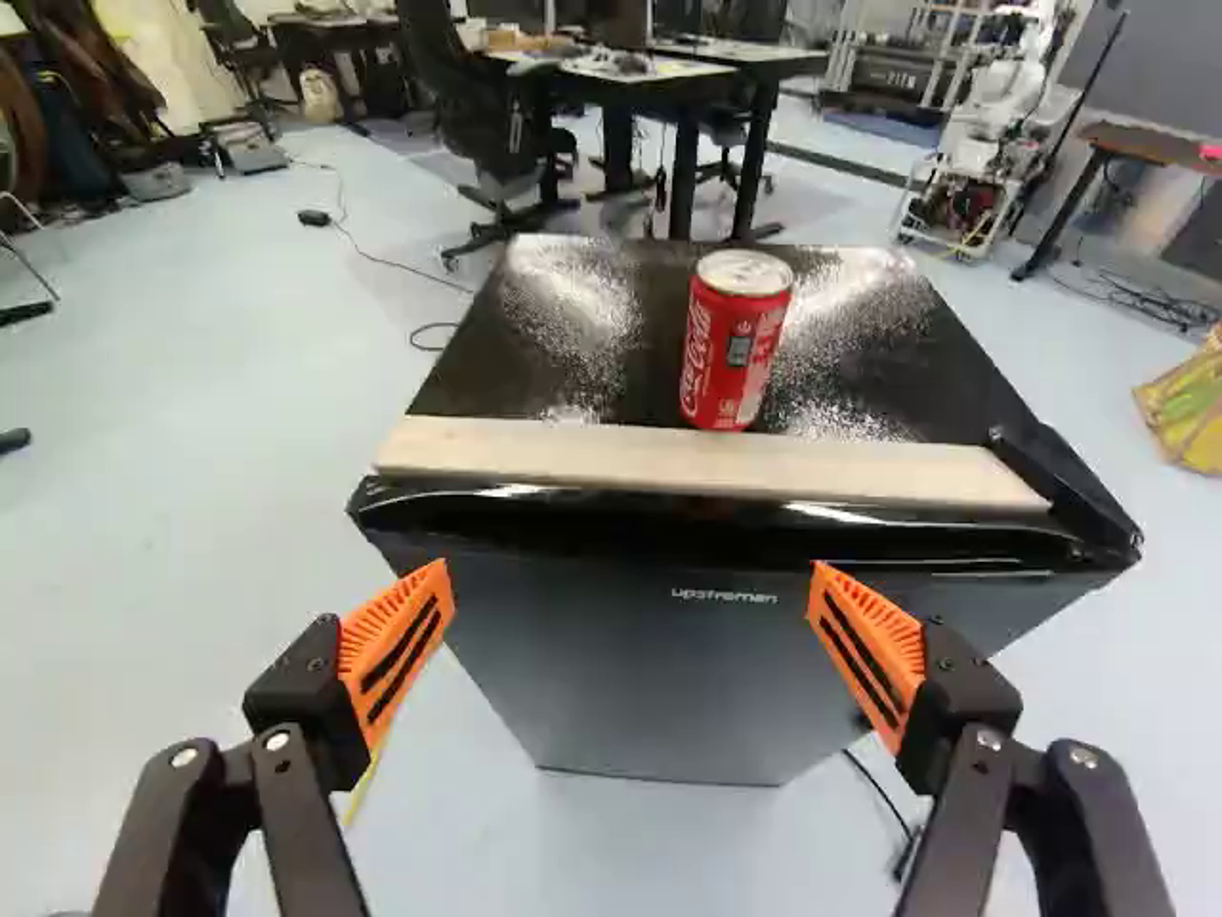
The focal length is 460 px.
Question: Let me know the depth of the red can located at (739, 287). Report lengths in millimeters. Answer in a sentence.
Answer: The z-distance from the camera to the red can located at (739, 287) is 251 mm.

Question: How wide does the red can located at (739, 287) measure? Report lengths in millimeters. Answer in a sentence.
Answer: From the image, the width of the red can located at (739, 287) is estimated at 53 mm.

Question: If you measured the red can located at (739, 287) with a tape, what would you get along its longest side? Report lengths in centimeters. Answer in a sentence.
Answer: The maximum extent of the red can located at (739, 287) is roughly 11.0 cm.

